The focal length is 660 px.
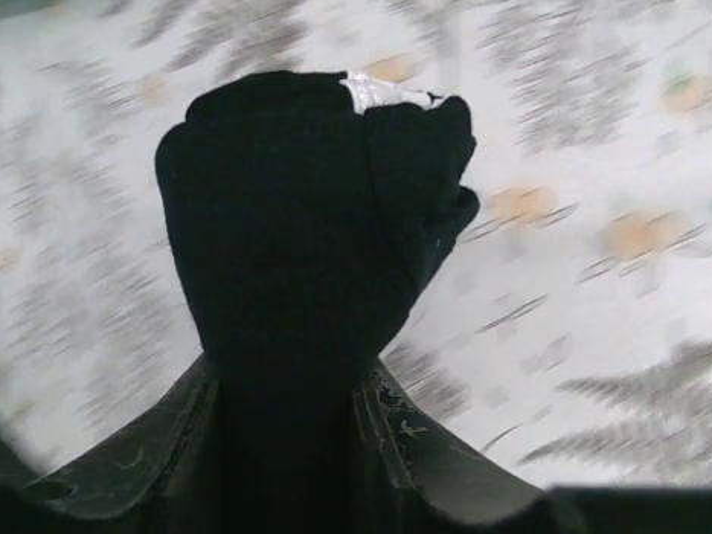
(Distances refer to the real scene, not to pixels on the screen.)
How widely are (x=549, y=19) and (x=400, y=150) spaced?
0.366ft

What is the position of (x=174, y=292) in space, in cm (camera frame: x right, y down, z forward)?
(-7.1, 1.0, 24.9)

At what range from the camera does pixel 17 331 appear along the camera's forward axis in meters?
0.273

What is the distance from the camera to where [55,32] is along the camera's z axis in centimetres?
25.9

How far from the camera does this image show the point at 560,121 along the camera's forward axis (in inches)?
8.13

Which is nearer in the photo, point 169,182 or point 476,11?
point 169,182

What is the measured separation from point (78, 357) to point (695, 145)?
23.6 centimetres

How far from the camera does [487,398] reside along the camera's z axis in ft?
0.713

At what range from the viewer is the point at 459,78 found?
8.44 inches

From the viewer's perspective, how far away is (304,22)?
8.99 inches

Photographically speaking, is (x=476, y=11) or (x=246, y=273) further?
(x=476, y=11)

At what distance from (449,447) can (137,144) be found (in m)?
0.201

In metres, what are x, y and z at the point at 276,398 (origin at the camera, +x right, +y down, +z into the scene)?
(-0.015, 0.025, 0.123)

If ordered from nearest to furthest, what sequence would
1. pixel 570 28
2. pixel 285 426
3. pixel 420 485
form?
pixel 420 485 < pixel 285 426 < pixel 570 28

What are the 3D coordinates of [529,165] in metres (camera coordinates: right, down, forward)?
(0.054, -0.031, 0.210)

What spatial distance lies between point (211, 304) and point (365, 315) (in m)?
0.030

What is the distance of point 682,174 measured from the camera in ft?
0.649

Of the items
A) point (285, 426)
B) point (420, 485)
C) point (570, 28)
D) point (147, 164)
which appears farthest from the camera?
point (147, 164)

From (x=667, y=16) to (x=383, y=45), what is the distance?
84mm

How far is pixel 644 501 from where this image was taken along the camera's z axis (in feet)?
0.111

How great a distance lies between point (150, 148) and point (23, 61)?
2.87 inches

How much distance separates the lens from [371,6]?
0.221 meters

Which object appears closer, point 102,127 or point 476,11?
point 476,11
